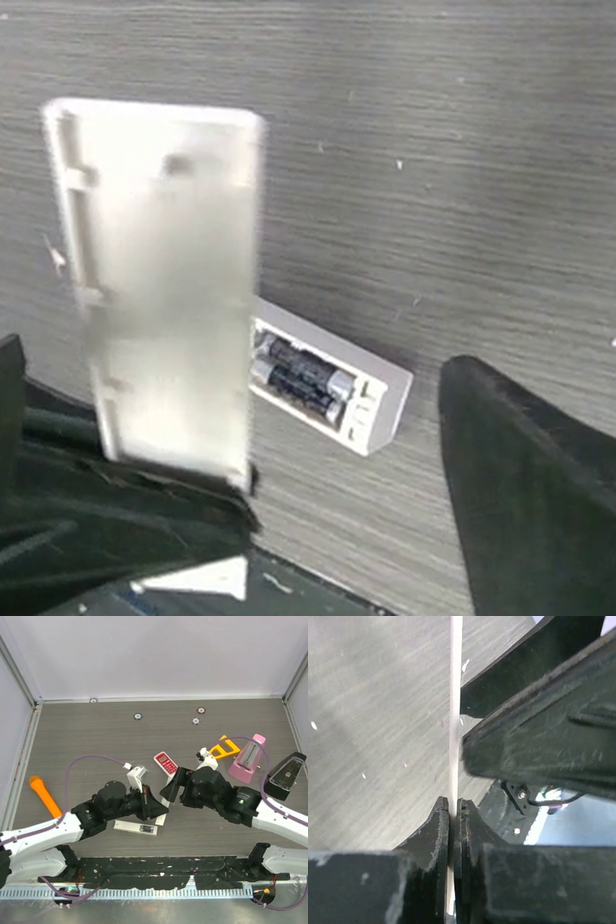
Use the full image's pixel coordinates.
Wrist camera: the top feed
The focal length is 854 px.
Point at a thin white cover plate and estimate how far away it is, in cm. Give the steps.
Pixel: (169, 292)
Edge pixels: (75, 294), (256, 300)
Size in the image = √((256 − 75)² + (300 − 294)²) = 181 px
Real size ≈ 2.9 cm
Distance = focal length × real size ÷ size in the image = 854 × 2.9 ÷ 181 = 13.7 cm
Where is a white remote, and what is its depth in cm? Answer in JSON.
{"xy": [366, 400], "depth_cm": 30.3}
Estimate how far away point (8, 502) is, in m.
0.164
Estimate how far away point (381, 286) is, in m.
0.319
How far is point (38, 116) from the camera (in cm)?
42.9
